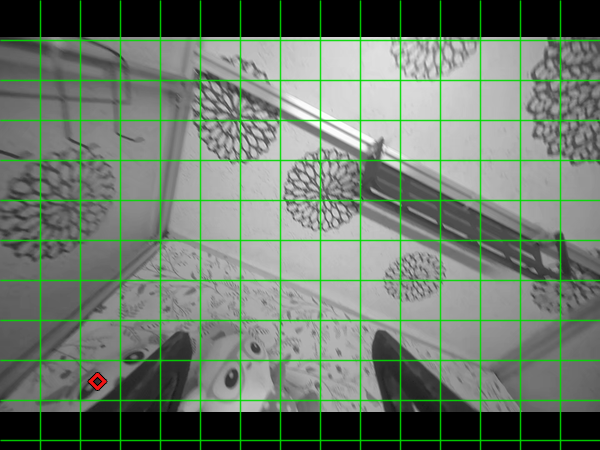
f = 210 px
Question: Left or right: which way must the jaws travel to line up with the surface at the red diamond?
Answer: Easy: left.

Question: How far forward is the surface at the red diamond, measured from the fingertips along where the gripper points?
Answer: Around 72 mm to go.

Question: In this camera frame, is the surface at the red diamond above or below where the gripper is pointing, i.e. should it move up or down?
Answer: Down, in its own frame.

